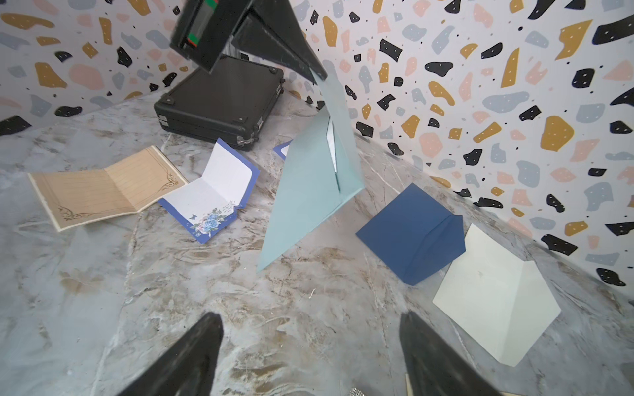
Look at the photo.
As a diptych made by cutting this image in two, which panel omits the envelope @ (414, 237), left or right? left
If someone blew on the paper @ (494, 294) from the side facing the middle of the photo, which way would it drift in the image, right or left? right
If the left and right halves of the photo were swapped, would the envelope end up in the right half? no
